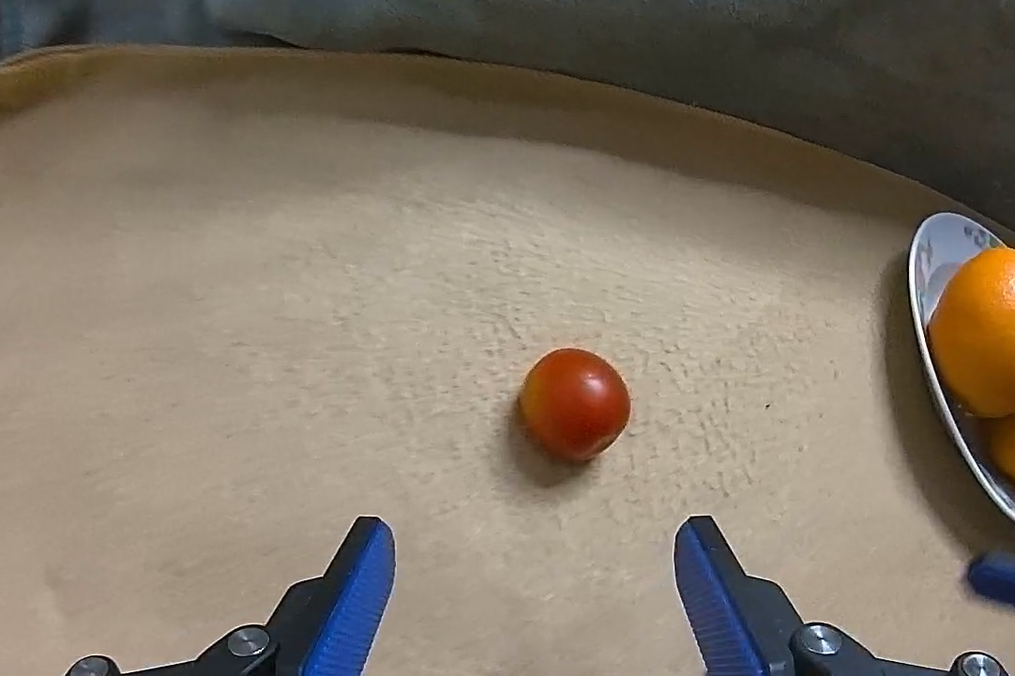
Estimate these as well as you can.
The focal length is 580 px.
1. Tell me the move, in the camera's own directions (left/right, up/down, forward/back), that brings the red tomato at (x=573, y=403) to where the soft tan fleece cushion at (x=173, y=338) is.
left: 128 mm, up: 20 mm, back: 0 mm
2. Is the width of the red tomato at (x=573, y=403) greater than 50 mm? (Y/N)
N
